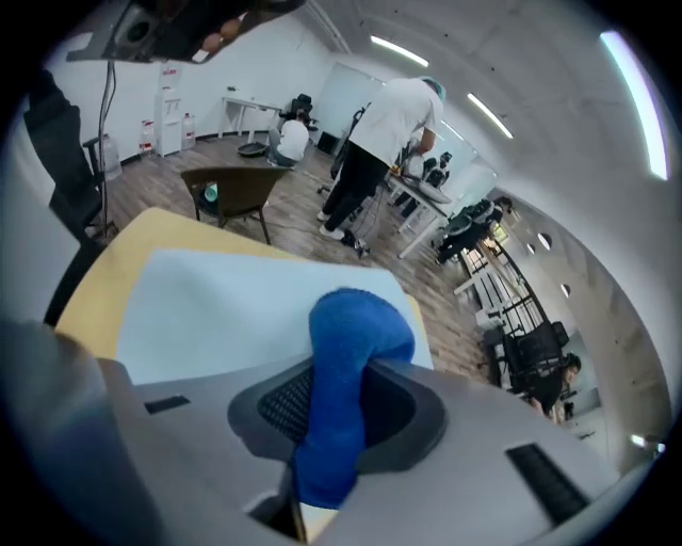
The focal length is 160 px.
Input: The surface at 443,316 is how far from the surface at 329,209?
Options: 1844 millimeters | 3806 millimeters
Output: 1844 millimeters
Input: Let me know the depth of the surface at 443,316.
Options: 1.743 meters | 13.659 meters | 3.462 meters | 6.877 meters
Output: 1.743 meters
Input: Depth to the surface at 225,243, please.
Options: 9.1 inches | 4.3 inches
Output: 9.1 inches
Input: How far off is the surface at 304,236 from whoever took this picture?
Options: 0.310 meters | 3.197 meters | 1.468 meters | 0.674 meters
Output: 1.468 meters
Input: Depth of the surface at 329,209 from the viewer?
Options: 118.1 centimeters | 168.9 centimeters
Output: 168.9 centimeters
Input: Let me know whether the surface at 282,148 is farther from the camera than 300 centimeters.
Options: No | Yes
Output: No
